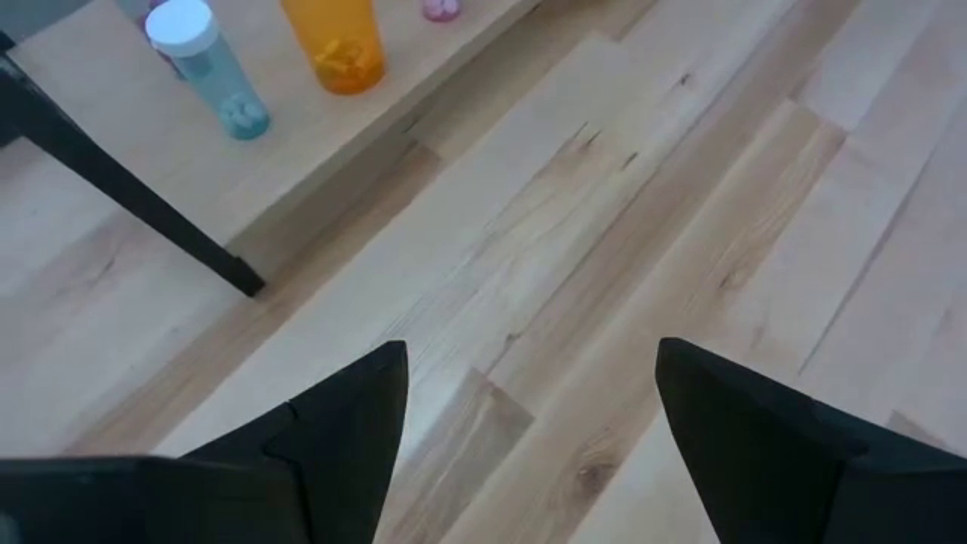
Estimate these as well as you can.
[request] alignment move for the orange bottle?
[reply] left by 86 millimetres, up by 86 millimetres
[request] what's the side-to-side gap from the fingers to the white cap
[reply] left by 137 millimetres
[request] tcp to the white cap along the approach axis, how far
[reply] 124 millimetres
